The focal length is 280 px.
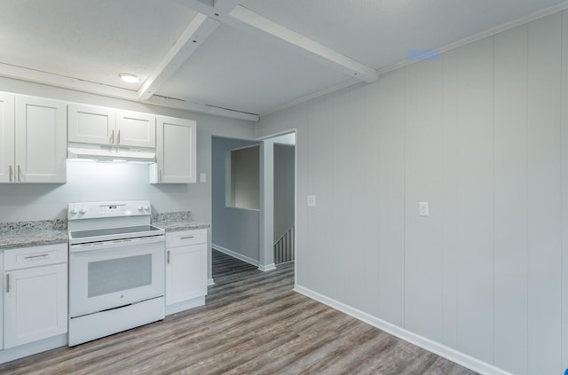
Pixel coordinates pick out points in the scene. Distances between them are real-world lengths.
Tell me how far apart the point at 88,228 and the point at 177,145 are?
1.27m

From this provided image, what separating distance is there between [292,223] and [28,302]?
3831mm

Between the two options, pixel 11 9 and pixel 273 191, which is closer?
pixel 11 9

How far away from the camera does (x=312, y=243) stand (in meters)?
3.44

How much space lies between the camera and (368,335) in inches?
101

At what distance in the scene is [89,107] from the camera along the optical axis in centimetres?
275

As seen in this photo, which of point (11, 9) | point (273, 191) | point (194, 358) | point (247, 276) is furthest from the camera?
point (273, 191)

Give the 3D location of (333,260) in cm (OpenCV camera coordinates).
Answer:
(56, 82, 317)

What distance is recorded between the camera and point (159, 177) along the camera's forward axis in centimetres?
321

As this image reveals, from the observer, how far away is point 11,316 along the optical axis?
7.17ft

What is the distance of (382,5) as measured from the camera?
1.69 m

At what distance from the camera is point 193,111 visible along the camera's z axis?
370 cm

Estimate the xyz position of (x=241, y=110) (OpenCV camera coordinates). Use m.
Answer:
(-0.60, -1.10, 3.98)

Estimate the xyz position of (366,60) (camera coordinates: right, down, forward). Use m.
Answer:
(0.72, -1.12, 2.46)

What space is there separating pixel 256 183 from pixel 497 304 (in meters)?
3.73

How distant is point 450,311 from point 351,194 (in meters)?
1.31

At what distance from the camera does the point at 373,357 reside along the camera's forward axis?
2236 mm

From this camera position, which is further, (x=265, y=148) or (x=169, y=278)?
(x=265, y=148)

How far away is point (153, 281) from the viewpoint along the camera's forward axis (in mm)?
2832

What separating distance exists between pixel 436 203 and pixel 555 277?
2.71ft

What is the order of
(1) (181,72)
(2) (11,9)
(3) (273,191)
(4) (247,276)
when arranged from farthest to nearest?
(3) (273,191)
(4) (247,276)
(1) (181,72)
(2) (11,9)

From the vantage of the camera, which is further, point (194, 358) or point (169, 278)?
point (169, 278)

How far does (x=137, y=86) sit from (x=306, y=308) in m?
3.08
